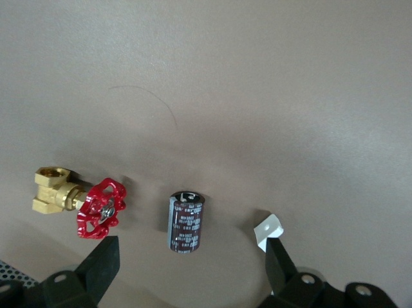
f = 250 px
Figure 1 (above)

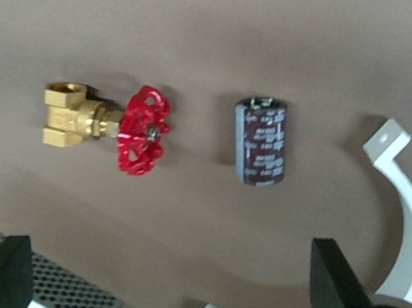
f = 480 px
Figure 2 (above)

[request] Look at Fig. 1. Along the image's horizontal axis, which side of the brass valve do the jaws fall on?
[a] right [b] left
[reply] [a]
